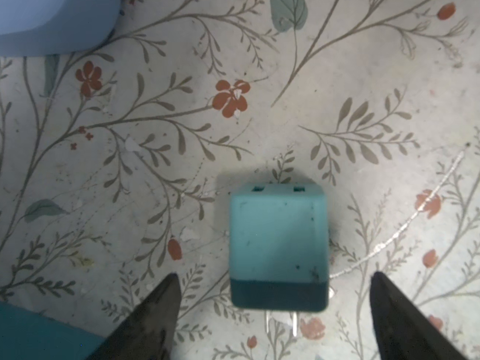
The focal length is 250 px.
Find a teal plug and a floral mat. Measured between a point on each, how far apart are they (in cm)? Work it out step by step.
Teal plug: at (278, 250), depth ≈ 10.1 cm
Floral mat: at (418, 77), depth ≈ 11.3 cm
Offset in the image plane ≈ 9.4 cm
Depth offset = 11.3 − 10.1 = 1.2 cm
Distance = √(offset in the image plane² + depth offset²) = √(9.4² + 1.2²) = 9.5 cm
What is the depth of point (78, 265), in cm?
13.7
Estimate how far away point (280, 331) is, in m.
0.13
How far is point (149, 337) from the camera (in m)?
0.07
